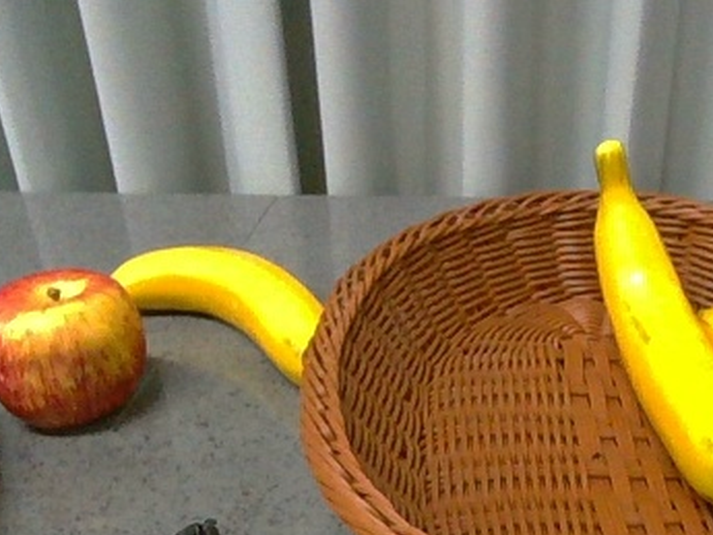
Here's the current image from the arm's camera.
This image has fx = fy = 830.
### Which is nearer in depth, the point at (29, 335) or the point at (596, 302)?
The point at (29, 335).

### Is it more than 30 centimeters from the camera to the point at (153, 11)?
Yes.

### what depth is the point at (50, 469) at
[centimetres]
37.1 centimeters.

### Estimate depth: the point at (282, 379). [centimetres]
42.3 centimeters.

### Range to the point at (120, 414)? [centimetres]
40.6 centimeters.

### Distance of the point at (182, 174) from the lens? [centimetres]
72.5 centimeters.

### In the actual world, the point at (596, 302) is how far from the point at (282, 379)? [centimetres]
17.6 centimeters.

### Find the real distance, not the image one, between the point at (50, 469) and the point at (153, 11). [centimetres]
42.0 centimeters.

